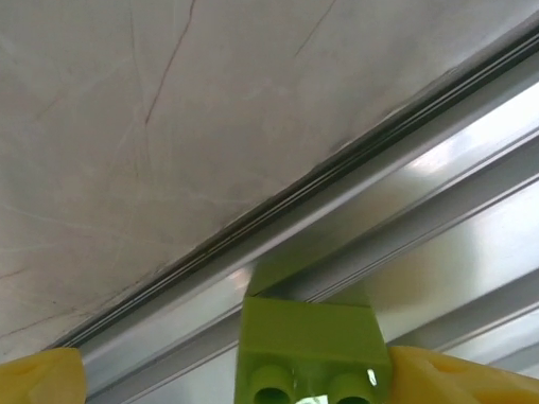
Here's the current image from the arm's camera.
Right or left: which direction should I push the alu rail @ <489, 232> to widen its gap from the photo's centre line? right
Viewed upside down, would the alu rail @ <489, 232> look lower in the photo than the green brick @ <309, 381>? yes
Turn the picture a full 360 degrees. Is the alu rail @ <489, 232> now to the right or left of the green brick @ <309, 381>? right
